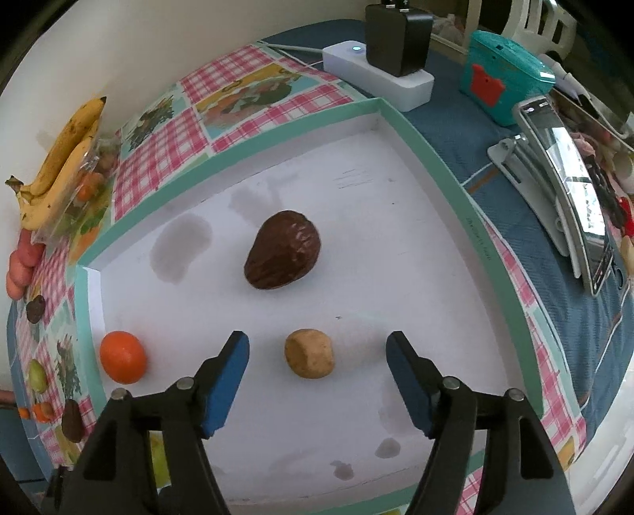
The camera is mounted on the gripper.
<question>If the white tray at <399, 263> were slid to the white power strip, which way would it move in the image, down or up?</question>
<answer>up</answer>
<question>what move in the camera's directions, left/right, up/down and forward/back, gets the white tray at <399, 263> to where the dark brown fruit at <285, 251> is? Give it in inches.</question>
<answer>2.5 to the left, 0.2 up, 0.8 back</answer>
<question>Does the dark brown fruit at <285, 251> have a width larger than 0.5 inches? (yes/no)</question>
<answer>Yes</answer>
